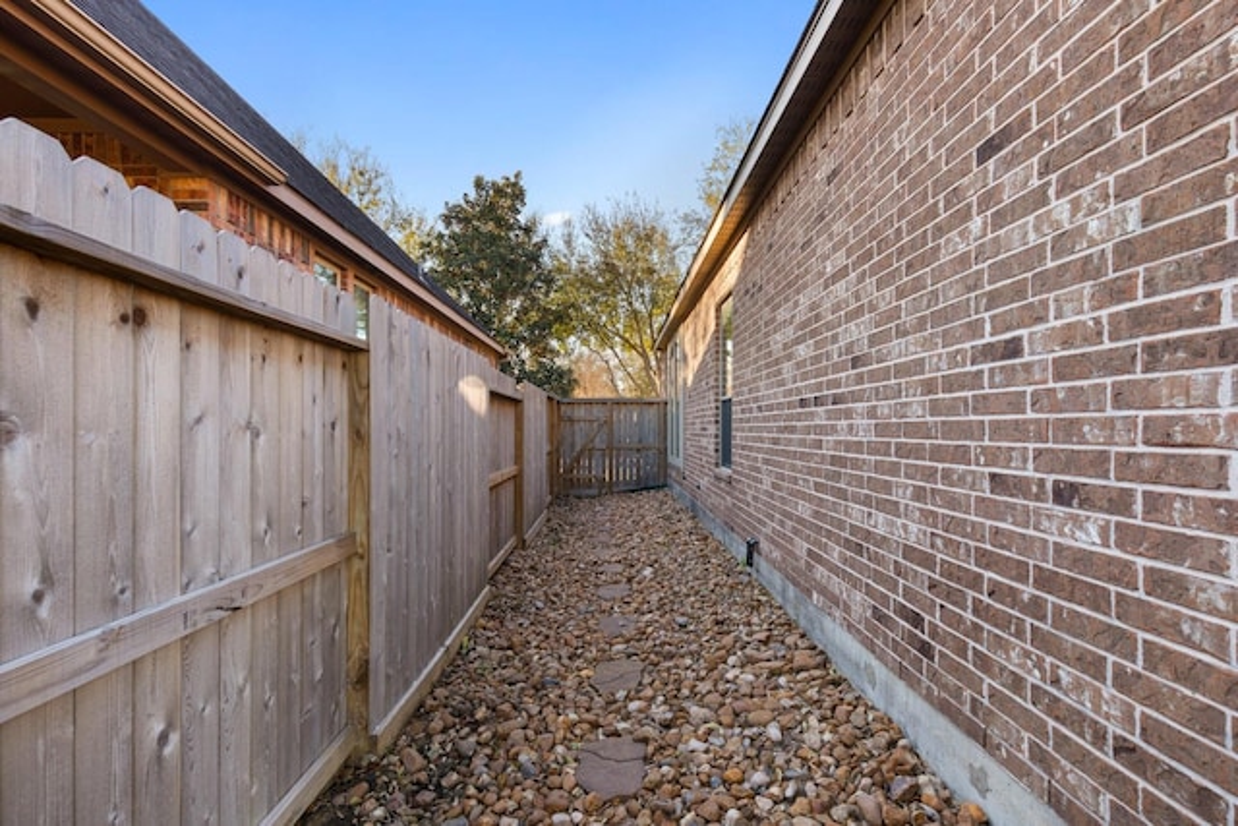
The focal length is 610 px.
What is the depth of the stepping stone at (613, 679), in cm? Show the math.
Edges: (591, 677), (641, 677)
Real span: about 29.6 cm
Apparent span = 641 - 591 = 50 px
Depth = focal length * real span / apparent span = 610 * 29.6 / 50 = 361.1 cm
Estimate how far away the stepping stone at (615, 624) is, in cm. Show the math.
Edges: (598, 628), (636, 621)
Real span: about 28.7 cm
Apparent span = sqrt((636 - 598)^2 + (628 - 621)^2) = 39 px
Depth = focal length * real span / apparent span = 610 * 28.7 / 39 = 448.9 cm
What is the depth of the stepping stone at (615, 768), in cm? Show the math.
Edges: (575, 768), (645, 768)
Real span: about 30.2 cm
Apparent span = 645 - 575 = 70 px
Depth = focal length * real span / apparent span = 610 * 30.2 / 70 = 263.2 cm
